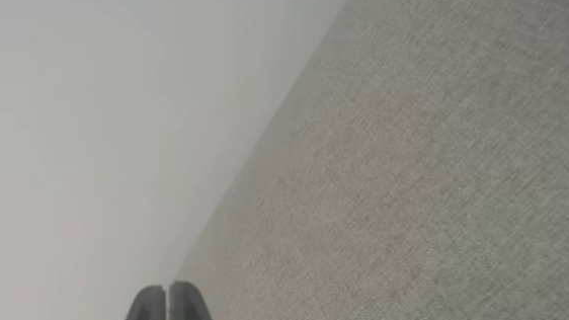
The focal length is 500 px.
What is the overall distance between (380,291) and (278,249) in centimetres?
9.6

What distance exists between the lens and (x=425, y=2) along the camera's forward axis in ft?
0.988

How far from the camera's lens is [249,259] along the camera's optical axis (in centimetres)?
33.9

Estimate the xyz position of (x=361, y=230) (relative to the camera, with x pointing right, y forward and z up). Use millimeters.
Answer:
(36, 258, -35)

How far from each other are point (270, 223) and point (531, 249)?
0.174 m

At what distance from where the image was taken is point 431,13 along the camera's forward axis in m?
0.291

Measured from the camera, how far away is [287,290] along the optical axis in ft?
0.943

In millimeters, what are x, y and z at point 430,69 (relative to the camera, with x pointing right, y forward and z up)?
(68, 270, 43)

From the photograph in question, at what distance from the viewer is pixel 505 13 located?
9.67 inches

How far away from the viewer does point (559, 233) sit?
0.597ft

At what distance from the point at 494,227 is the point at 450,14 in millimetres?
122

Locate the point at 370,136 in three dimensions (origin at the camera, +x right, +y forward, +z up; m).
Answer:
(0.043, 0.286, 0.012)

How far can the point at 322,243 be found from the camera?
0.914 feet

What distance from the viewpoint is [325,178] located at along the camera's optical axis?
12.03 inches

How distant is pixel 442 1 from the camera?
11.29 inches
